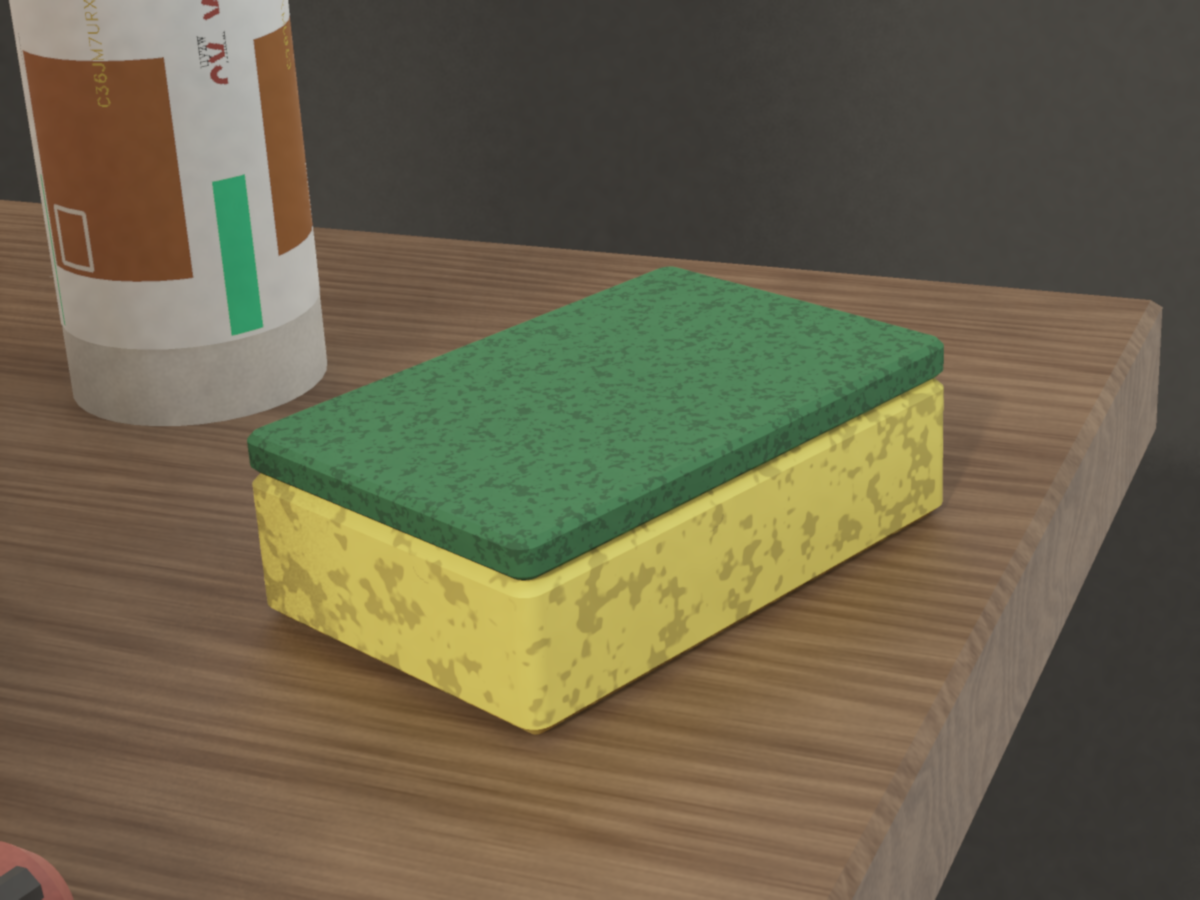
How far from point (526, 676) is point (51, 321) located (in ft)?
0.667

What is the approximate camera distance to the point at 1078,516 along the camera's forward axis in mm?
379

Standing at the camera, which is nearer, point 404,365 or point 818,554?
point 818,554

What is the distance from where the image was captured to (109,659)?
326mm

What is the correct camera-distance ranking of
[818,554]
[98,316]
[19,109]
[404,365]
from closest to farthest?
1. [818,554]
2. [98,316]
3. [404,365]
4. [19,109]

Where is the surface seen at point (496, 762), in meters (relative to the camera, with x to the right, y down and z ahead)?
(-0.014, 0.041, 0.294)

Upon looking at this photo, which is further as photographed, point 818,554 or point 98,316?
point 98,316

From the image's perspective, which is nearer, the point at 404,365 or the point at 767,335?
the point at 767,335

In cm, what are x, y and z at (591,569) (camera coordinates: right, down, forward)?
(-0.1, 1.6, 29.6)

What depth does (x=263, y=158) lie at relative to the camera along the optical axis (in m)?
0.395

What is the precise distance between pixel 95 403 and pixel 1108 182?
0.385m

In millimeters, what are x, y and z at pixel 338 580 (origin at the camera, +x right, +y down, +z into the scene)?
(-37, 19, 318)

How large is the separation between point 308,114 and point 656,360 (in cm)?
48.2

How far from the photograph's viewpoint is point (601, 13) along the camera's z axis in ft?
2.421

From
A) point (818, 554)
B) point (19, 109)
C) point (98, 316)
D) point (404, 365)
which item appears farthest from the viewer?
point (19, 109)

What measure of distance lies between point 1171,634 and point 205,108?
46.1 centimetres

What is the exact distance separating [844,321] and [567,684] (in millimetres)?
86

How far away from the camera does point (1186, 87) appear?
672 millimetres

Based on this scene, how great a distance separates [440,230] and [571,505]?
0.510 meters

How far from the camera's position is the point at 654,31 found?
733mm

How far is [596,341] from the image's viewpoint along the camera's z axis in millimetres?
350

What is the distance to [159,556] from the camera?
356mm

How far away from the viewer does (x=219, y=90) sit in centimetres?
38.5
